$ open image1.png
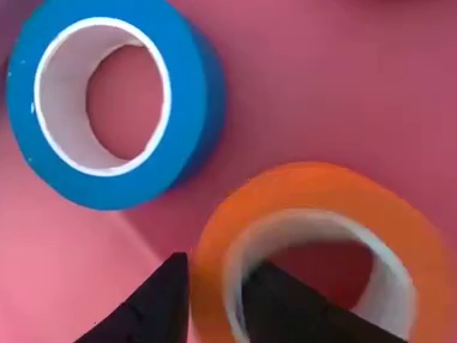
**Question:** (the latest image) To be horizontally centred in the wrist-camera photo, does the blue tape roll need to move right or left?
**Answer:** right

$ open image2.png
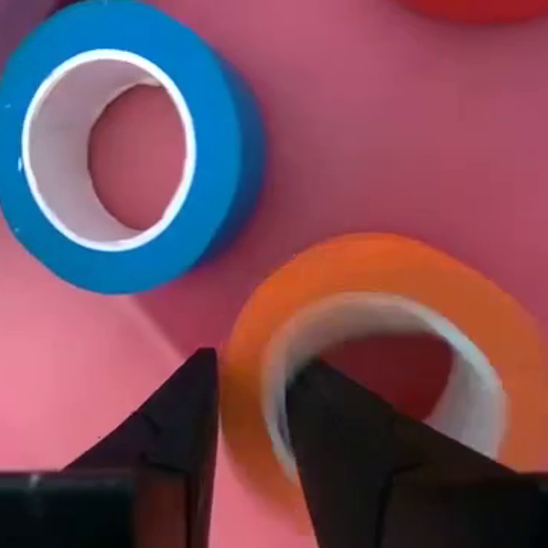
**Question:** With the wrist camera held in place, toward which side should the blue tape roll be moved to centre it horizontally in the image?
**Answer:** right

